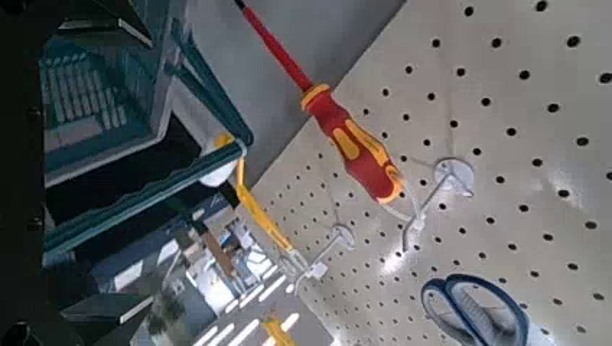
camera depth of the point at x=212, y=98: 28 cm
distance from the point at x=439, y=195 to the point at x=530, y=43: 14 cm
the point at x=439, y=195 distance from viewpoint: 29 cm
nearer of the point at x=530, y=43 and the point at x=426, y=299: The point at x=530, y=43
